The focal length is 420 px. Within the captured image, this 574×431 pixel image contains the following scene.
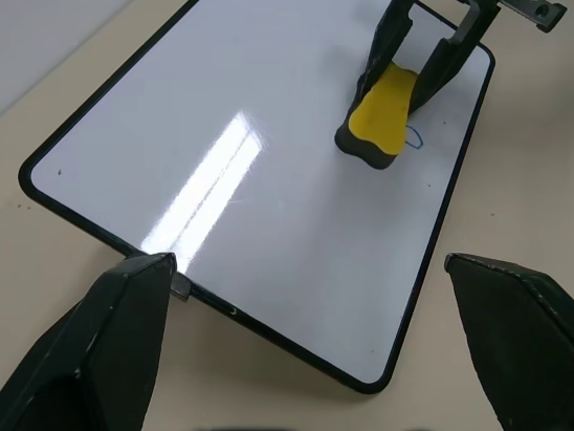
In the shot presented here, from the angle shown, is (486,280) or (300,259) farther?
(300,259)

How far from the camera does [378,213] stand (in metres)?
0.22

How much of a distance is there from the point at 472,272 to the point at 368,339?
10.5cm

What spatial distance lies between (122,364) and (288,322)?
11.9 cm

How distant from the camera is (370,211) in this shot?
21.6 cm

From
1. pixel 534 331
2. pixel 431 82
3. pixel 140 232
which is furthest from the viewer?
pixel 431 82

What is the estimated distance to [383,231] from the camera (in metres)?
0.21

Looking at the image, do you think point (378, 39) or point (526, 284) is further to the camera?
point (378, 39)

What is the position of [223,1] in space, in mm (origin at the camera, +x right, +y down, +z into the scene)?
(-36, -121, 236)

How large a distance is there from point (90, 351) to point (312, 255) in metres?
0.14

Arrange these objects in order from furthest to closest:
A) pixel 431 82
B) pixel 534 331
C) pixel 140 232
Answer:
1. pixel 431 82
2. pixel 140 232
3. pixel 534 331

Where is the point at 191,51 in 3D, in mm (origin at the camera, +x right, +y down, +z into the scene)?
(-49, -84, 214)

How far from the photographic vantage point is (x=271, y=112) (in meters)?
0.22

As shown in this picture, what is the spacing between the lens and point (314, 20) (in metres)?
0.26

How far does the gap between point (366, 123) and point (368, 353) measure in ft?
0.39

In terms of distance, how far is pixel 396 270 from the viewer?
207 millimetres

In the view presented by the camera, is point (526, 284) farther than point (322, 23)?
No

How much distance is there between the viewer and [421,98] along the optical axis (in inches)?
9.43

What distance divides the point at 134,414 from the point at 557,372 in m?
0.07

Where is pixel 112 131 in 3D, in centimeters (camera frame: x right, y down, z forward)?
(-7.7, -3.7, 18.0)

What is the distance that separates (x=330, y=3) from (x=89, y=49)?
0.633 ft

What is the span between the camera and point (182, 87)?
203 millimetres

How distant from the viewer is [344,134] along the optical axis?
221 millimetres
